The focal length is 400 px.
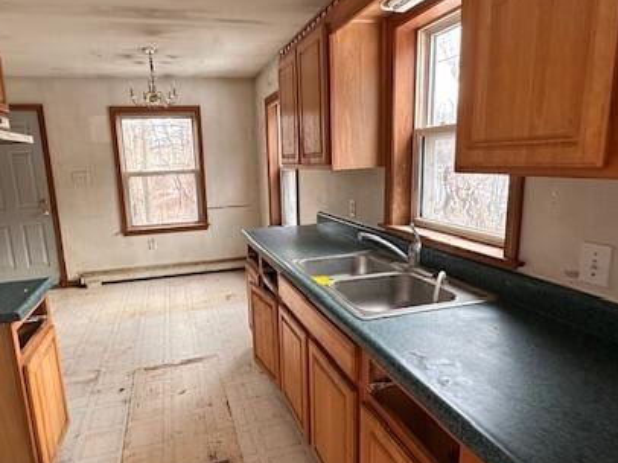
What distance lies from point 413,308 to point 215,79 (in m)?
4.40

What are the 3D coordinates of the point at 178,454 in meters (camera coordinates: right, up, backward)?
(-0.67, -1.14, -1.97)

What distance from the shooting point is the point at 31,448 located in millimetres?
1547

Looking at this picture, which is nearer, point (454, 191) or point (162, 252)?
point (454, 191)

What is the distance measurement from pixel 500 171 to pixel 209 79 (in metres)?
4.52

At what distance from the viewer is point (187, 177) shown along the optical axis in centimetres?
506

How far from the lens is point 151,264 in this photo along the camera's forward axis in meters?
4.98

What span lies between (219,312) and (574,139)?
11.1 ft

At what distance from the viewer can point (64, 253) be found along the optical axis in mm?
4592

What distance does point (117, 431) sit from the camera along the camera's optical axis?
2129mm

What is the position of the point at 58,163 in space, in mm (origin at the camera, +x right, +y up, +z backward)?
(-2965, 796, -4440)

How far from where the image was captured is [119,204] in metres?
4.77

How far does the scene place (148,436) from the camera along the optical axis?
2099mm

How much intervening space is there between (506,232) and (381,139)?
95 cm

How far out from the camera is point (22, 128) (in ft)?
14.0

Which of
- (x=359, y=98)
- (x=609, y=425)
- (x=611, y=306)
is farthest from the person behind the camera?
(x=359, y=98)

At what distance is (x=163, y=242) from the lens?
5.00 metres

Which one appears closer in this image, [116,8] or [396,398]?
[396,398]

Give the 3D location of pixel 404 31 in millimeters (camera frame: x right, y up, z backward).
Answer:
(463, 1010, -2107)

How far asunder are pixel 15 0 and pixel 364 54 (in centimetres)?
215

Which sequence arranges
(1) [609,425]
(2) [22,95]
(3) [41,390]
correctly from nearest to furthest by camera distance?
(1) [609,425], (3) [41,390], (2) [22,95]

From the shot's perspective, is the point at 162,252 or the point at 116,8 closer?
the point at 116,8

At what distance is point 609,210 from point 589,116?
18.6 inches
